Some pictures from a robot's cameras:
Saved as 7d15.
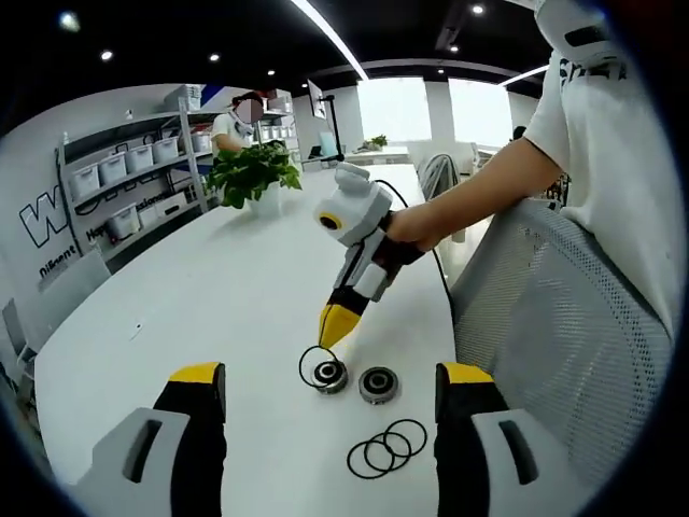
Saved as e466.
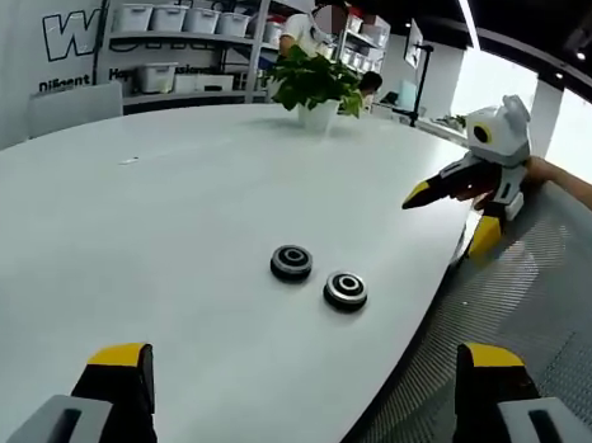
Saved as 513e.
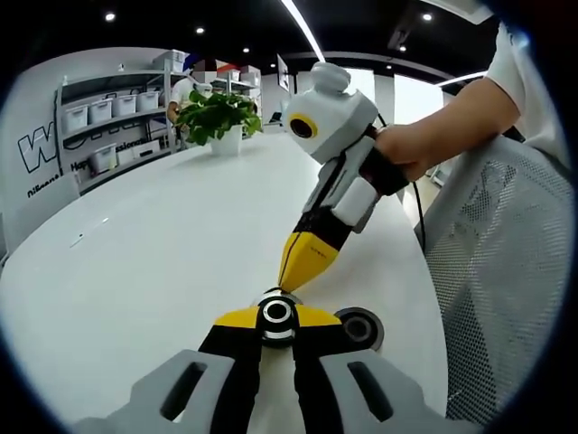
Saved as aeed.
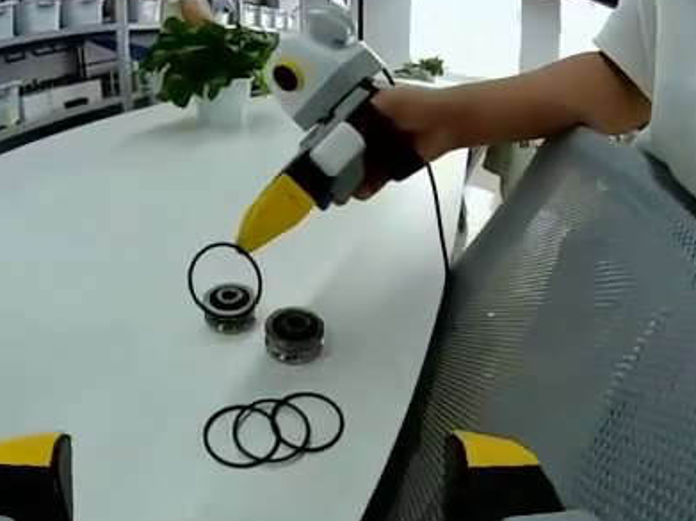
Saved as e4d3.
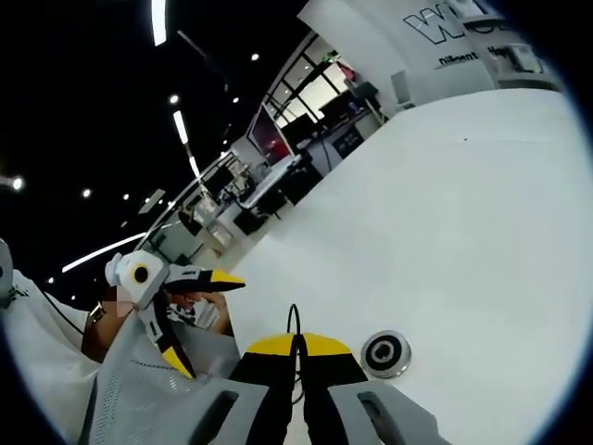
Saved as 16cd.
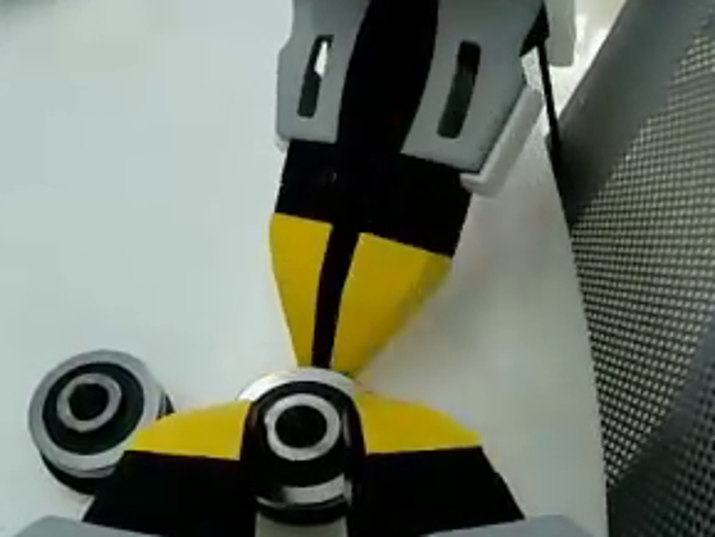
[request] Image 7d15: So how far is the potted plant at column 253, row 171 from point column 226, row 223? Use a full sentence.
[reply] distance from the potted plant at column 253, row 171 to point column 226, row 223 is roughly 28 cm
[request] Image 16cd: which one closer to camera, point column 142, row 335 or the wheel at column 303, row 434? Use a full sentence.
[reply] Between point column 142, row 335 and the wheel at column 303, row 434, the lens is nearest to the wheel at column 303, row 434.
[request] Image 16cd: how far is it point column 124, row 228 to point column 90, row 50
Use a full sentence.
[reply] Point column 124, row 228 and point column 90, row 50 sit about 27 cm from each other.
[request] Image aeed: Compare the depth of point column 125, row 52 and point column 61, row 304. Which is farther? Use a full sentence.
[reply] Checking point column 125, row 52 against point column 61, row 304, the farther from the camera turns out to be point column 125, row 52.
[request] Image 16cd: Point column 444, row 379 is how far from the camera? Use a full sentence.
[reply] The scene depth at point column 444, row 379 is 16 cm.
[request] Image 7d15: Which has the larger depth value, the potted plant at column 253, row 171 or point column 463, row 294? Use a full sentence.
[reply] Ranking the potted plant at column 253, row 171 and point column 463, row 294 by depth, the farther comes out as the potted plant at column 253, row 171.
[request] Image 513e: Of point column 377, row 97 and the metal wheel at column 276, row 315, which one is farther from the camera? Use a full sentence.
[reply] Of the metal wheel at column 276, row 315 and point column 377, row 97, the one sitting further away is point column 377, row 97.
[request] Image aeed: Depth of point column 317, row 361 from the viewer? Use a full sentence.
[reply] Relative to the camera, point column 317, row 361 sits at a depth of 25 cm.
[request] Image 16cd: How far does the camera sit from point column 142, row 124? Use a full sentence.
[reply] Point column 142, row 124 appears at a camera distance of 28 cm.
